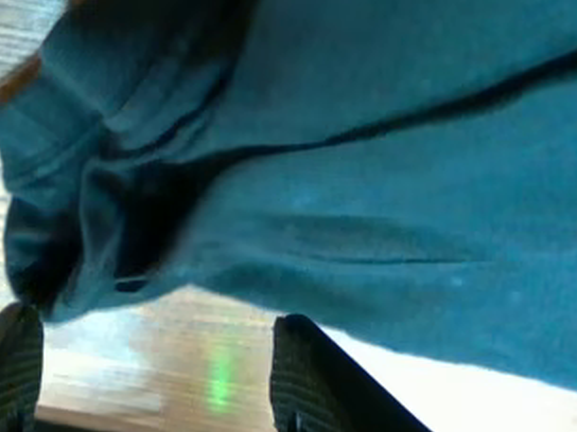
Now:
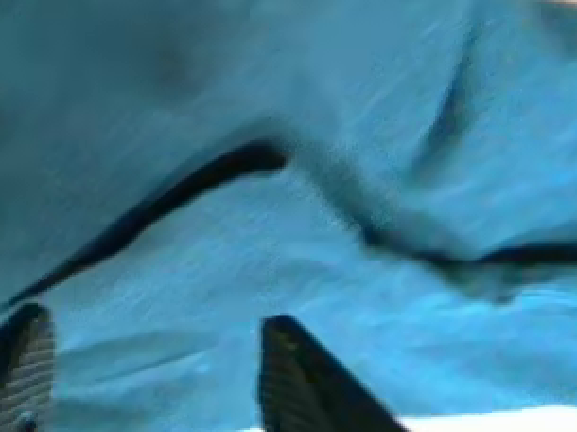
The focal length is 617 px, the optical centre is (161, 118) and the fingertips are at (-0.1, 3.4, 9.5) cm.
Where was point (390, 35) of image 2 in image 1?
out of view
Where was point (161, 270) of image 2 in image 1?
[504, 151]
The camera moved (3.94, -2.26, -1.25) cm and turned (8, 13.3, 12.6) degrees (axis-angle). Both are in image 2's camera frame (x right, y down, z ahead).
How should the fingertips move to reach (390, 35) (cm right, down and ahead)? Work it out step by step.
Match in image 1: out of view, so can't triangulate
Depth ≈ 13.3 cm
Right of the camera = (x - centre x) × depth / focal length = (390 - 161) × 13.3 / 617 = 4.9 cm
Down from the camera = (y - centre y) × depth / focal length = (35 - 118) × 13.3 / 617 = -1.8 cm
Offset = (right, down, depth) - fingertips = (4.9, -1.8, 13.3) - (-0.1, 3.4, 9.5) = (5.0, -5.2, 3.8) cm
Would closing now pinch that exact spot? no
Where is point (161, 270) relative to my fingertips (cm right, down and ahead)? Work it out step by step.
Match in image 1: (504, 151)
Lens distortion: small
With the camera's turn undone = (504, 151) rotated by (-8, -13.3, -12.6) degrees = (346, 176)
Parallax in x = 346 - 161 = 185 px
Pixels from centre = 346 - 161 = 185 px
Depth = (focal length × move right - pixels from centre × move ahead) / parallax = (617 × 3.94 - 185 × (-1.25)) / 185 = (2430.98 - (-231.25)) / 185 = 2662.23 / 185 = 14.4 cm
Right of the camera = (x - centre x) × depth / focal length = (161 - 161) × 14.4 / 617 = 0.0 cm
Down from the camera = (y - centre y) × depth / focal length = (270 - 118) × 14.4 / 617 = 3.5 cm
Offset = (right, down, depth) - fingertips = (0.0, 3.5, 14.4) - (-0.1, 3.4, 9.5) = (0.1, 0.1, 4.9) cm
Would closing now pinch that exact spot? no
